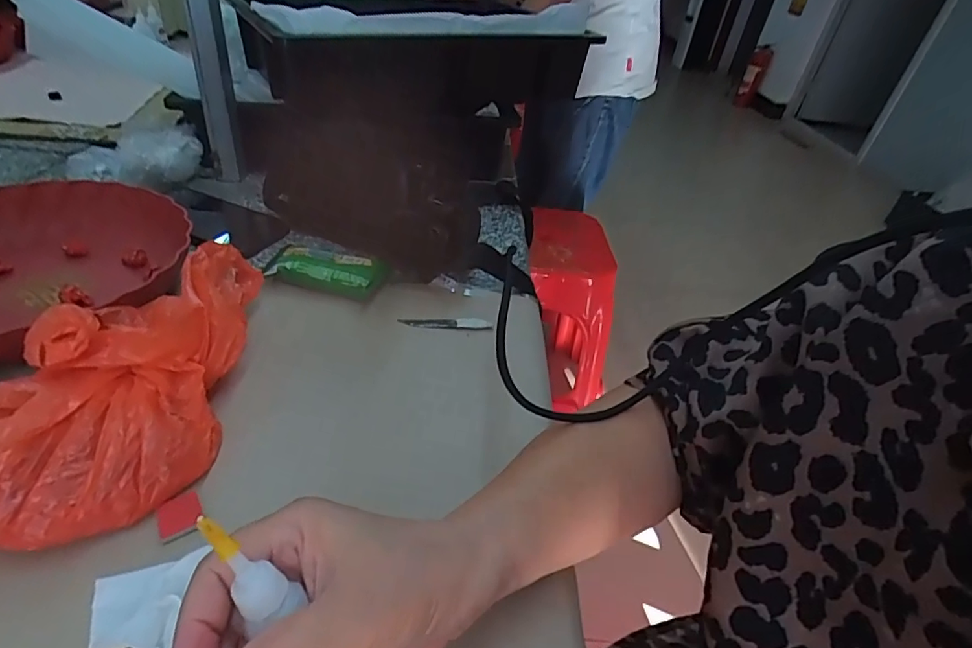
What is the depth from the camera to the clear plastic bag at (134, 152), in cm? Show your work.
Edge pixels: (66, 172), (203, 152)
Real span across the line of sight ~ 16.6 cm
Apparent span = sqrt((203 - 66)**2 + (172 - 152)**2) = 138 px
Focal length ~ 520 px
Depth = focal length * real span / apparent span = 520 * 16.6 / 138 = 62.6 cm
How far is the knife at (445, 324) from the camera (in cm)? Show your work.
Edge pixels: (398, 322), (491, 322)
Real span across the line of sight ~ 8.2 cm
Apparent span = 491 - 398 = 93 px
Depth = focal length * real span / apparent span = 520 * 8.2 / 93 = 45.8 cm
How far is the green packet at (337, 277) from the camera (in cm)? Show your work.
Edge pixels: (276, 257), (383, 283)
Real span across the line of sight ~ 10.4 cm
Apparent span = sqrt((383 - 276)**2 + (283 - 257)**2) = 110 px
Depth = focal length * real span / apparent span = 520 * 10.4 / 110 = 49.2 cm
